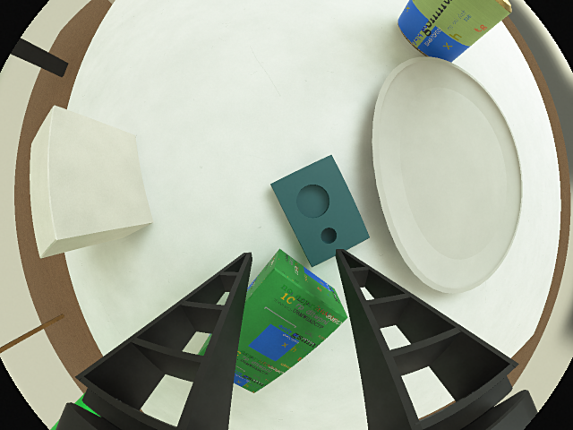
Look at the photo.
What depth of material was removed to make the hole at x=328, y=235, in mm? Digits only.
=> 8
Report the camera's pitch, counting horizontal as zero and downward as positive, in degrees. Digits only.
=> 86
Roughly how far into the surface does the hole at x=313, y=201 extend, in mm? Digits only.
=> 4
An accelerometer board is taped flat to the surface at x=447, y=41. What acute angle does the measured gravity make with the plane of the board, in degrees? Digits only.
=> 0
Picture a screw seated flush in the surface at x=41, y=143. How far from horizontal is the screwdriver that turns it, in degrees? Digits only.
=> 90
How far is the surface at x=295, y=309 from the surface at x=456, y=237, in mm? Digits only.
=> 147
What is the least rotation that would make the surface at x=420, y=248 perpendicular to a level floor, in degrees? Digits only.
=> 71
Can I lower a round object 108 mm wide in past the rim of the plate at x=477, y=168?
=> yes
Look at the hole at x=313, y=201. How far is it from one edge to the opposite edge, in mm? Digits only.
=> 21
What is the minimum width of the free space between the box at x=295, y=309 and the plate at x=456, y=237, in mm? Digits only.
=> 51
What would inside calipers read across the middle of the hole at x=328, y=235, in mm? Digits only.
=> 10
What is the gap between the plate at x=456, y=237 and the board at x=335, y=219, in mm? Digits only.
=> 14
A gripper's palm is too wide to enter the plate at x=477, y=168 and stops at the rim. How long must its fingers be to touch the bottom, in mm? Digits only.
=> 12
